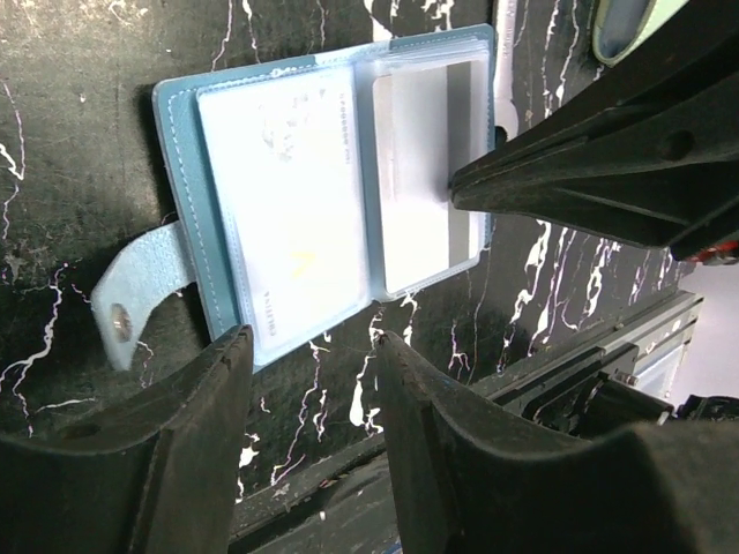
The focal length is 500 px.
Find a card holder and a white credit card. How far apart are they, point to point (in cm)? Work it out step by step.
Card holder: at (316, 143), depth ≈ 17.0 cm
White credit card: at (280, 124), depth ≈ 15.8 cm
Offset in the image plane ≈ 1.2 cm
Depth offset = 17.0 - 15.8 = 1.2 cm
Straight-line distance = √(offset in the image plane² + depth offset²) = √(1.2² + 1.2²) = 1.7 cm
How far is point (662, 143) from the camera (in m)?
0.140
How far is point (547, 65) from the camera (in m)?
0.264
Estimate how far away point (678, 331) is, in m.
0.585
